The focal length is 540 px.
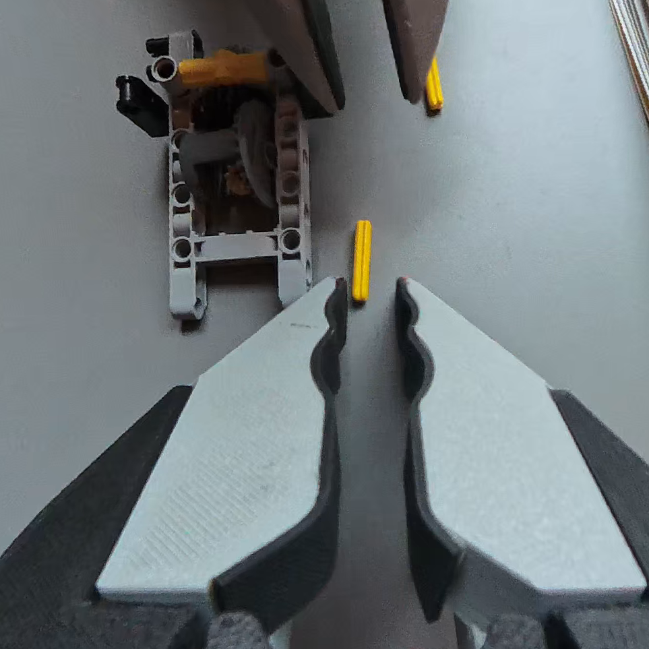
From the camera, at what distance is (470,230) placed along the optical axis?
15.4 cm

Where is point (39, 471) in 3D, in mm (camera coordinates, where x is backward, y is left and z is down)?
(-164, 80, 43)

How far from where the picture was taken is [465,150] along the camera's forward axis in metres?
0.160

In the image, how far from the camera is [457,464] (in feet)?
0.258

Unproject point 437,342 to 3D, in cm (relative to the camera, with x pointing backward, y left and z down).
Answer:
(-10.6, -2.3, 0.4)

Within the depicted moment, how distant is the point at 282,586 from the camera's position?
0.069 m

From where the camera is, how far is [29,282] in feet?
0.584

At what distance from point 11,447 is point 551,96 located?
190mm

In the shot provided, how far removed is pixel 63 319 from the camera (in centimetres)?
17.3

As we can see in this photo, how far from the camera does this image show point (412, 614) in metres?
0.136

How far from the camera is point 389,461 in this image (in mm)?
145

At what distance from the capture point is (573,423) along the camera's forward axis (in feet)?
0.276

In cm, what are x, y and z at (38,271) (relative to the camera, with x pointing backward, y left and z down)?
(-17.9, 8.7, -1.6)
